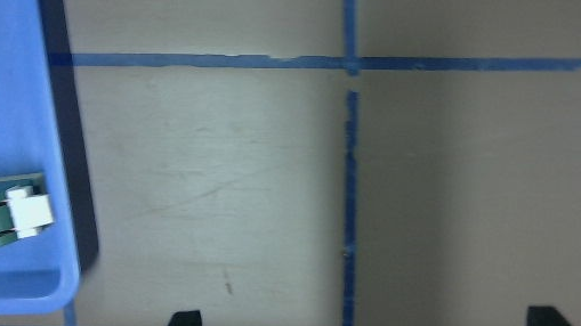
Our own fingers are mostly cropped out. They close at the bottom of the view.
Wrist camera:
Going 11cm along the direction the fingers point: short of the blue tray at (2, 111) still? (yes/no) Yes.
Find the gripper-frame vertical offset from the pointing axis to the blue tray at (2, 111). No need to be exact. 4cm up.
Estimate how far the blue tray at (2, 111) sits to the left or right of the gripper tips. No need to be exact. 26cm left.
